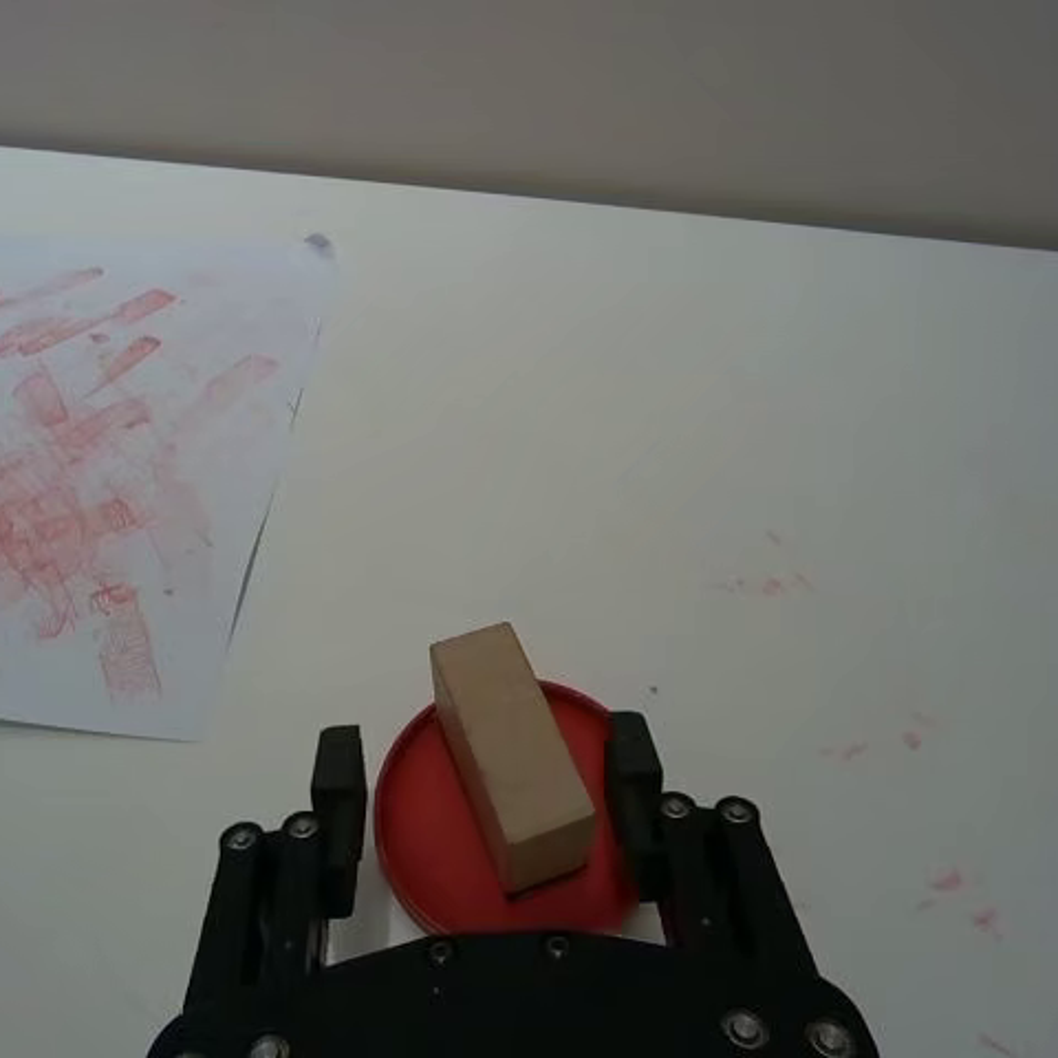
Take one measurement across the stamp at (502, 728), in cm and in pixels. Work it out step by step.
True size ≈ 5.1 cm
Endpoints: (466, 634), (560, 879)
Size in the image = sqrt((560 - 466)^2 + (879 - 634)^2) = 262 px
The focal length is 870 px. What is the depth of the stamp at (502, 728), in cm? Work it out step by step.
Depth = focal length * true size / size in the image = 870 * 5.1 / 262 = 16.9 cm
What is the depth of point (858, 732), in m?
0.218
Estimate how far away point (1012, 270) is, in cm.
30.7
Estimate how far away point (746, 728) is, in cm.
21.8
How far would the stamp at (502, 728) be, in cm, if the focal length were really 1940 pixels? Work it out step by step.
Depth = focal length * true size / size in the image = 1940 * 5.1 / 262 = 37.8 cm
